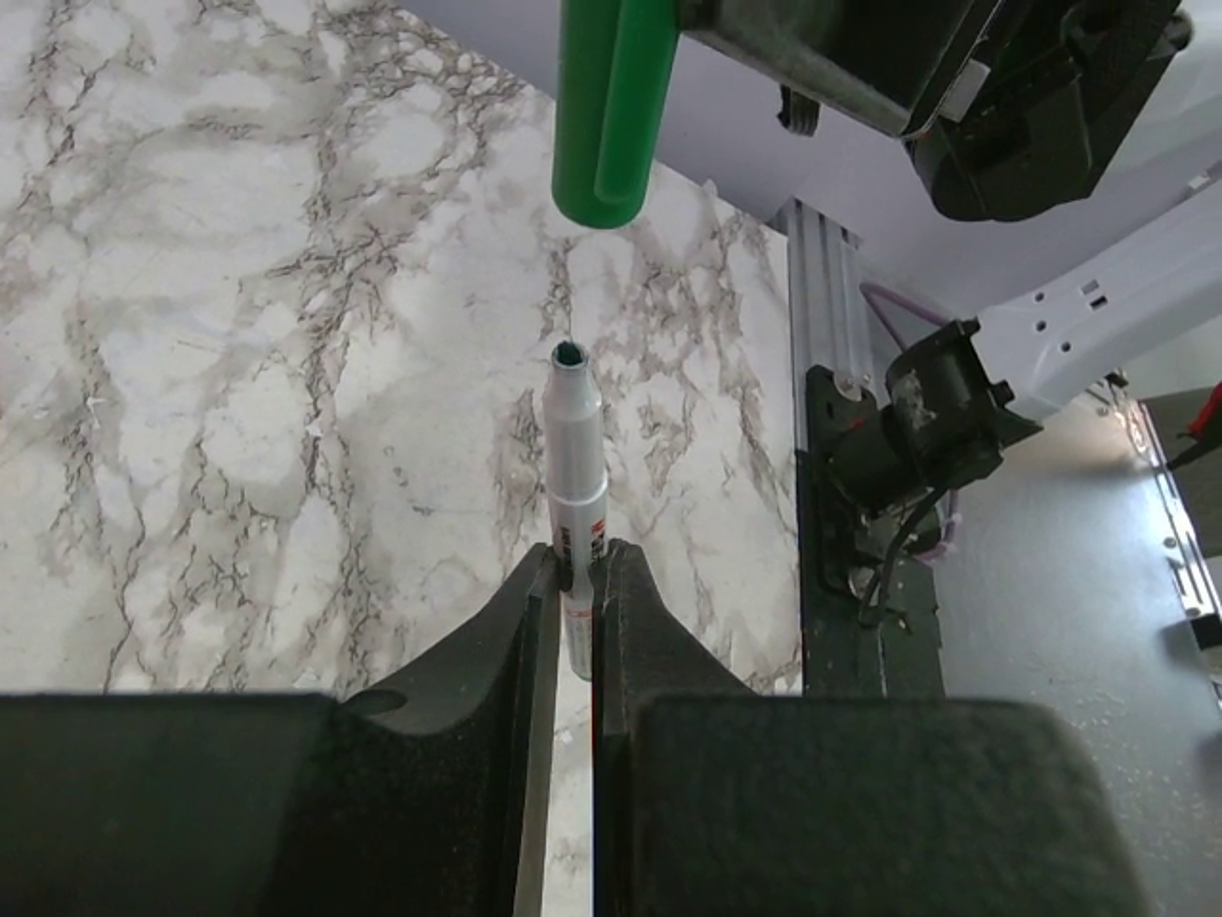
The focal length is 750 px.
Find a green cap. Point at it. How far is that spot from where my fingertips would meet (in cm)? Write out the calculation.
Where the fingertips would meet: pixel (581, 561), depth ≈ 14.9 cm
Green cap: pixel (613, 100), depth ≈ 7.0 cm
Forward = object depth − fingertip depth = 7.0 − 14.9 = -7.9 cm
Right of the fingertips ≈ 0.7 cm
Down from the fingertips ≈ -5.3 cm
Distance = √(forward² + right² + down²) = √((-7.9)² + 0.7² + (-5.3)²) = 9.5 cm
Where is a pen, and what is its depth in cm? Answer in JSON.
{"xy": [575, 449], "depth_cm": 10.6}
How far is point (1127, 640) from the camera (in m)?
0.666
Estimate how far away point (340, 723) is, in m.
0.034
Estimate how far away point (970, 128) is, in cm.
21.7
